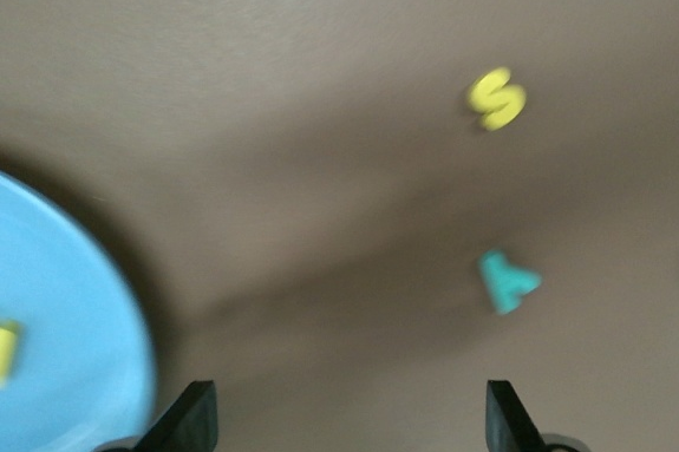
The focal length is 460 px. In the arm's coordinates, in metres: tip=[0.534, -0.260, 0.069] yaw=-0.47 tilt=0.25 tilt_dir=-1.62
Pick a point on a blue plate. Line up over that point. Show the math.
Blue plate: at (77, 392)
Spot straight below the gripper: (345, 292)
Gap right in the image ≈ -0.135 m
Gap up in the image ≈ -0.039 m
Image right, in the arm's axes = (cos(yaw), sin(yaw)) = (cos(-0.47), sin(-0.47)) = (0.892, -0.453)
Image up, in the arm's axes = (-sin(yaw), cos(yaw)) = (0.453, 0.892)
Move = gap right × image right + gap up × image up = -0.135 × (0.892, -0.453) + (-0.039) × (0.453, 0.892) = (-0.138, 0.026) m
Target = tip + move = (0.534, -0.260) + (-0.138, 0.026) = (0.396, -0.234) m
Length of the move = √((-0.138)² + 0.026²) = 0.140 m
Already lined up (within 0.02 m)? 0.140 ≥ 0.02, so no
